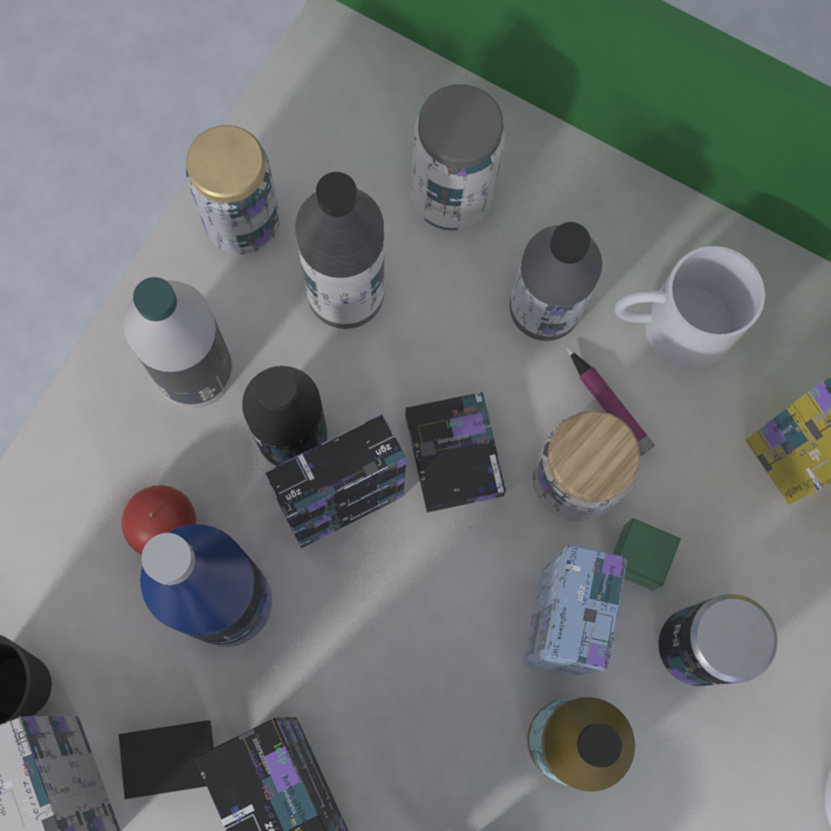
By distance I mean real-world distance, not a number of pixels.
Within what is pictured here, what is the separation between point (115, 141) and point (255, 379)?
127.9 cm

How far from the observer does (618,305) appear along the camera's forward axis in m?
1.053

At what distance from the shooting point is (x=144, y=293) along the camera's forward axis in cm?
89.9

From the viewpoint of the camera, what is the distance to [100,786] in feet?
3.261

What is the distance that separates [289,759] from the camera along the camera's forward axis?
812mm

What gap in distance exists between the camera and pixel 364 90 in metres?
1.162

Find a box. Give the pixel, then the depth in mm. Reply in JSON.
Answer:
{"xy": [340, 480], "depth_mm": 905}

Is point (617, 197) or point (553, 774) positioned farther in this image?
point (617, 197)

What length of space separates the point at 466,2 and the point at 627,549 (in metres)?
0.488

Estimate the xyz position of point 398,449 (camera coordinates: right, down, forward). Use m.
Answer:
(-0.013, 0.025, 0.911)

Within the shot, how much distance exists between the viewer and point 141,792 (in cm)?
98.3

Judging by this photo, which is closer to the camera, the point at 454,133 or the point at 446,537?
the point at 454,133

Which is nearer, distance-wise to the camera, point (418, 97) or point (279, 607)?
point (279, 607)

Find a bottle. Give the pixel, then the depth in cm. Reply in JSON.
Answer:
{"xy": [179, 342], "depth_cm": 93.6}

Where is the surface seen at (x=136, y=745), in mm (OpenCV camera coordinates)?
(-224, 265, 991)

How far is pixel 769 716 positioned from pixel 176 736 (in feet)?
1.612

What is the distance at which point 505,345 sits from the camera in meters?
1.106

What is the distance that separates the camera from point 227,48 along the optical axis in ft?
7.070

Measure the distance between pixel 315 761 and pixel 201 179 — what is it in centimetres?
48.0
